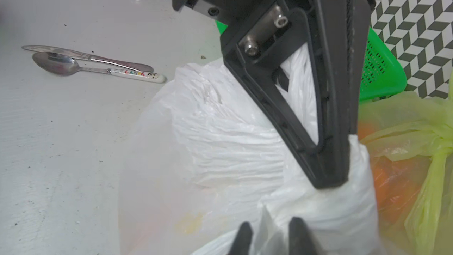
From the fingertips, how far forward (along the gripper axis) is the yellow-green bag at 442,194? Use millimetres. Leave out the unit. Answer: 141
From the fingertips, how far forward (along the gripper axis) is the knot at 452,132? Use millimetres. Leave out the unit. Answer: 189
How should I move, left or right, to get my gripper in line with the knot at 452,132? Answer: right
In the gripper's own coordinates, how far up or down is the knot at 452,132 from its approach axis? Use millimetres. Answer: down: 83
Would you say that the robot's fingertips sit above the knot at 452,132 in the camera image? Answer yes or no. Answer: no
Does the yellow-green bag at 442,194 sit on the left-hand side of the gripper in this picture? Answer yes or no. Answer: no
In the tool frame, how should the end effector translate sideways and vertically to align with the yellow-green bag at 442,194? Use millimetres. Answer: right: 217 / down: 131
